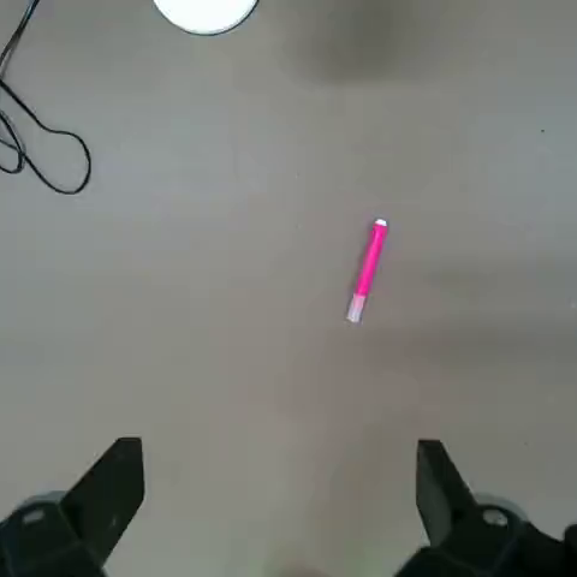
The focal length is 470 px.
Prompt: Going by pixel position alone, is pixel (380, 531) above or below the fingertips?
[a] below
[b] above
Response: [a] below

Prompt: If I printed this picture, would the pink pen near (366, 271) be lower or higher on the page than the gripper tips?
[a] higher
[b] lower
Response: [a] higher

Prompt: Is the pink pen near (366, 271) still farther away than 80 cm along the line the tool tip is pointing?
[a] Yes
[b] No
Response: [b] No

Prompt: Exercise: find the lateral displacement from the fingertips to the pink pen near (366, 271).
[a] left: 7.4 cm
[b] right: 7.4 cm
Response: [b] right: 7.4 cm

